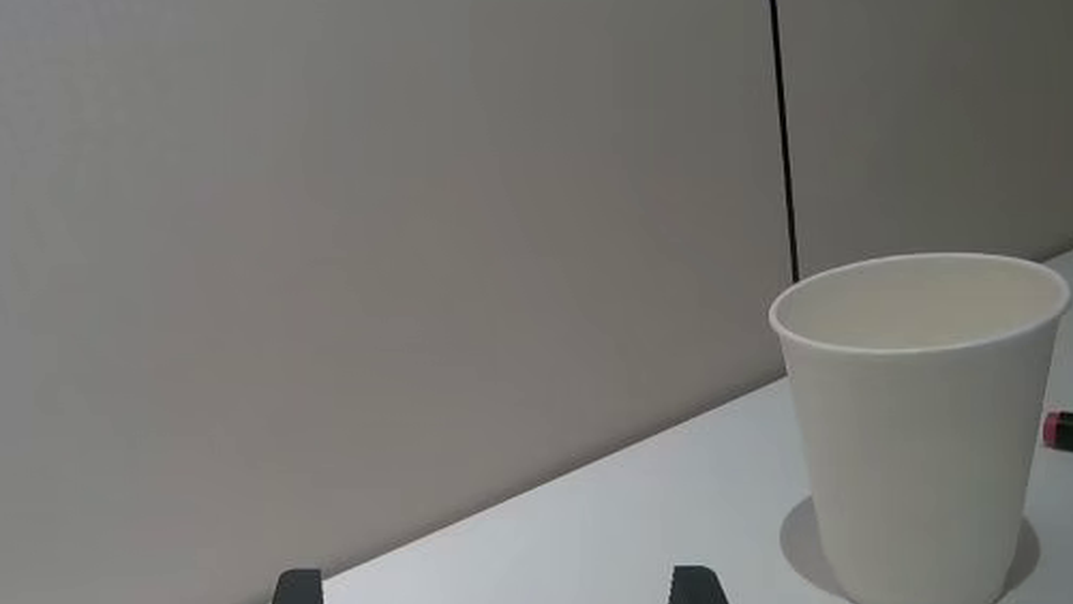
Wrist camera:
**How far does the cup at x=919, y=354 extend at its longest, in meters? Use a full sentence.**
Based on the photo, the length of the cup at x=919, y=354 is estimated at 0.131 meters.

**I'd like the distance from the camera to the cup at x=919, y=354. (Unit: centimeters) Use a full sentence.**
The cup at x=919, y=354 lies at roughly 24.8 centimeters from the camera.

